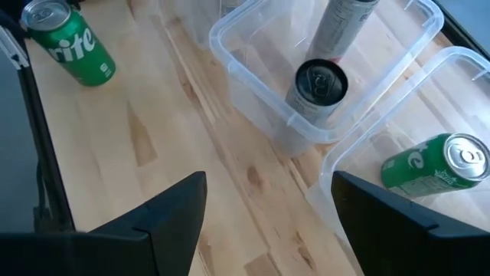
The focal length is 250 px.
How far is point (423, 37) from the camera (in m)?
0.295
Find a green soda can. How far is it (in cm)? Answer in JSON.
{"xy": [58, 29], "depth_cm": 30.0}
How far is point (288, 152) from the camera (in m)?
0.388
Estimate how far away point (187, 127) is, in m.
0.395
